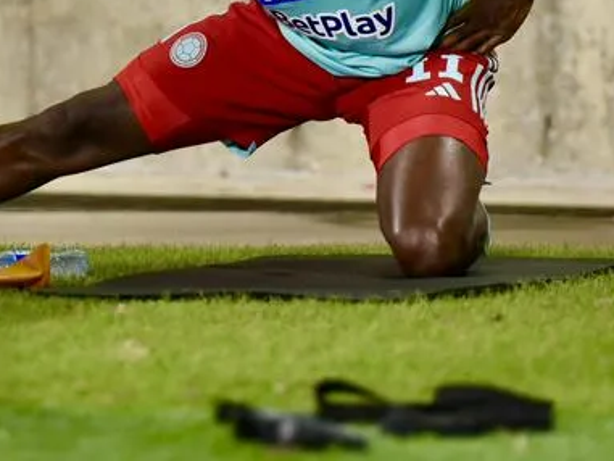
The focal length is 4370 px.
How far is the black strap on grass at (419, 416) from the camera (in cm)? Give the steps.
Edge pixels: (315, 404), (555, 413)
Real size ≈ 31.8 cm
Apparent size = √((555 − 315)² + (413 − 404)²) = 240 px
Depth = focal length × real size / apparent size = 4370 × 31.8 / 240 = 579.0 cm
